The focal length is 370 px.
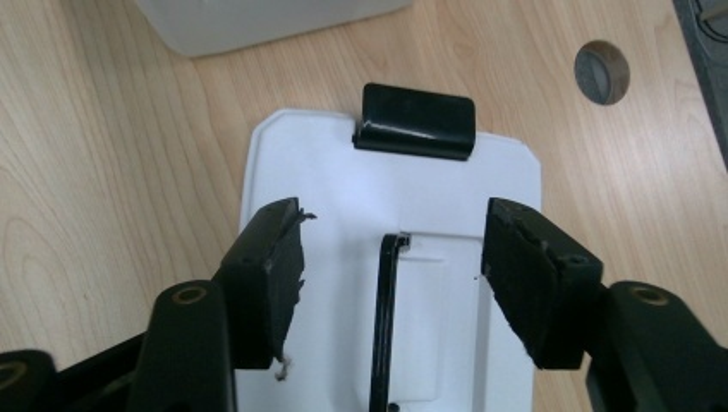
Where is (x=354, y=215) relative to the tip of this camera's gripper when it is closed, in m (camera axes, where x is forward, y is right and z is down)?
(0.092, -0.014, -0.001)

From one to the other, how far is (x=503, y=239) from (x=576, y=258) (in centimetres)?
2.1

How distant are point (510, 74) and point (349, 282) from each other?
0.600 feet

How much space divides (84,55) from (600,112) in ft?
1.11

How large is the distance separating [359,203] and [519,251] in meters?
0.13

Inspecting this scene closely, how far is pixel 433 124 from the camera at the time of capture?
0.20 metres

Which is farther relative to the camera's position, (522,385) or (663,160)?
(663,160)

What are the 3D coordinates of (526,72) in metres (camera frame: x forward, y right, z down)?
(0.263, 0.115, -0.094)

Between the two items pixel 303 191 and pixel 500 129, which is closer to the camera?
pixel 303 191

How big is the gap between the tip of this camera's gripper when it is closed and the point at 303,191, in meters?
0.10

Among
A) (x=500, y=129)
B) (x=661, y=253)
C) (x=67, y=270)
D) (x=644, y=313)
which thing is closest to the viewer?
(x=644, y=313)

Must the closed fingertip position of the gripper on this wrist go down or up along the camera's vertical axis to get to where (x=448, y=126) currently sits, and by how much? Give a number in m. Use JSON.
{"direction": "up", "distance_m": 0.051}

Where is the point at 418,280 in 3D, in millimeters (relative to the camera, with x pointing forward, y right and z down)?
(213, 31, 43)

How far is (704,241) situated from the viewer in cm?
29.1

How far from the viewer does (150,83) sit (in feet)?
0.69

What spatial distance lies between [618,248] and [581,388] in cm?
10.5

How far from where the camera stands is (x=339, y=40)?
235 millimetres

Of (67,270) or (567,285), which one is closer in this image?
(567,285)

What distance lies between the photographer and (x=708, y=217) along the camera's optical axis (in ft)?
0.96

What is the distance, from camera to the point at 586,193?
269 mm

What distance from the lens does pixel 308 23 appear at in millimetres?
216

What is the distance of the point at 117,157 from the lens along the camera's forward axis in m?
0.20

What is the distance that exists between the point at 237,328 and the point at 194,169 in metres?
0.17

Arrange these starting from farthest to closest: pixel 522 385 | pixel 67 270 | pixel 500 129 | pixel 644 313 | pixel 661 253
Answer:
1. pixel 661 253
2. pixel 500 129
3. pixel 522 385
4. pixel 67 270
5. pixel 644 313

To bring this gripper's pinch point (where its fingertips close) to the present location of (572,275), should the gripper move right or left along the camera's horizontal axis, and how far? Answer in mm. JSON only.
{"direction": "right", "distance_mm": 29}

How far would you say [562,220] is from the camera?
26.4cm

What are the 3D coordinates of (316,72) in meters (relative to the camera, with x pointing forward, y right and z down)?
(0.231, -0.029, -0.082)
